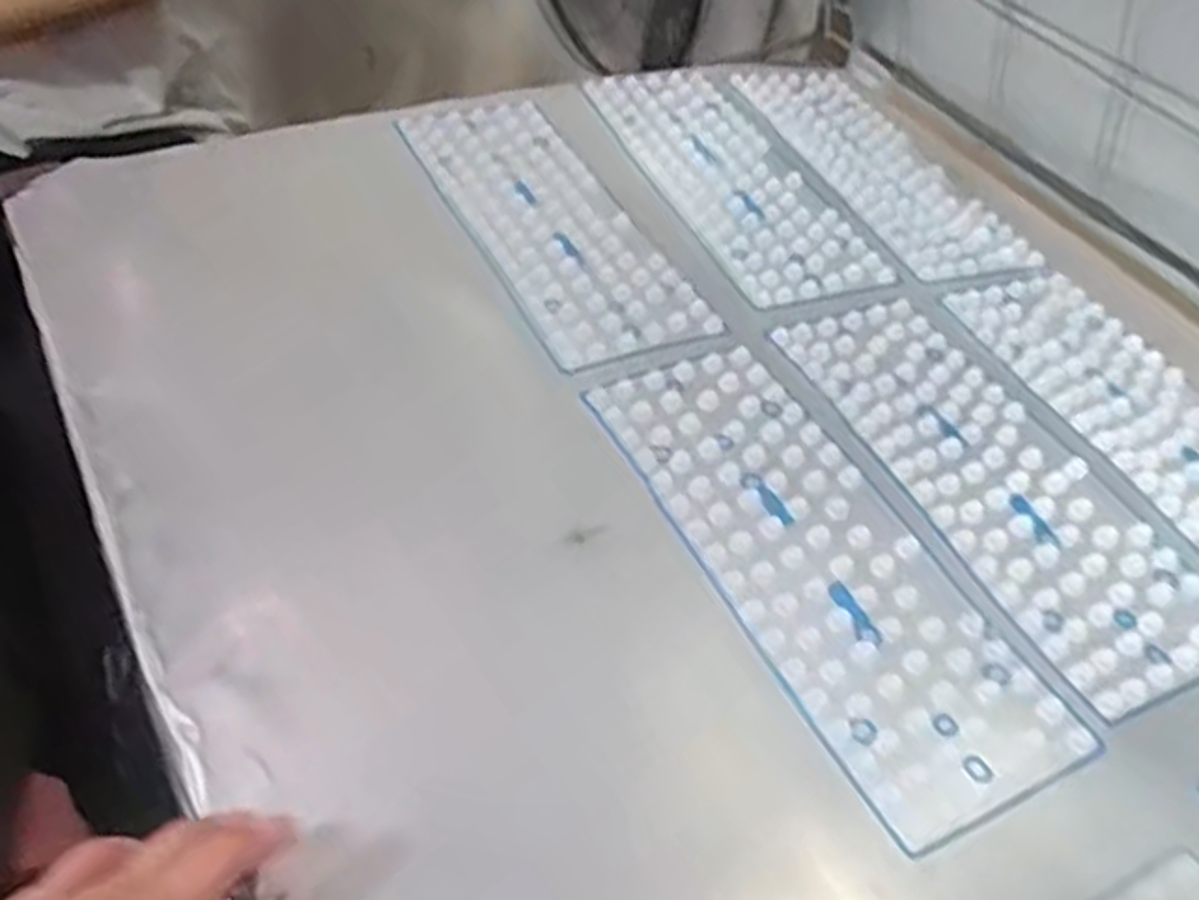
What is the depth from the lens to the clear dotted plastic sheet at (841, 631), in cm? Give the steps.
Edge pixels: (677, 362), (1006, 802)
True span across the view: about 26.1 cm
Span in pixels = sqrt((1006 - 677)^2 + (802 - 362)^2) = 549 px
Focal length: about 1110 px
Depth = focal length * true span / span in pixels = 1110 * 26.1 / 549 = 52.8 cm
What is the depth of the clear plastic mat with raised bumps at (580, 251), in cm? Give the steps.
Edge pixels: (435, 111), (643, 350)
True span across the view: about 20.1 cm
Span in pixels = sqrt((643 - 435)^2 + (350 - 111)^2) = 317 px
Depth = focal length * true span / span in pixels = 1110 * 20.1 / 317 = 70.4 cm
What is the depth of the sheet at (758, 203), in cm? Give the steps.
Edge pixels: (612, 78), (831, 296)
True span across the view: about 20.9 cm
Span in pixels = sqrt((831 - 612)^2 + (296 - 78)^2) = 309 px
Depth = focal length * true span / span in pixels = 1110 * 20.9 / 309 = 75.1 cm
